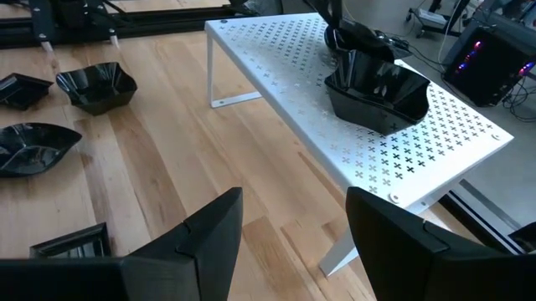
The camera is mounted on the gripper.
Work out how far the white perforated metal stand at pixel x=235, y=100 is from the camera's viewpoint. [inches] Answer: About 18.5 in
Work out how far the small black dish at pixel x=99, y=87 is from the camera's viewpoint. [inches] Answer: About 16.5 in
Work out how far the glossy black wavy-edged plate at pixel x=377, y=90 is from the camera's viewpoint. [inches] Answer: About 11.3 in
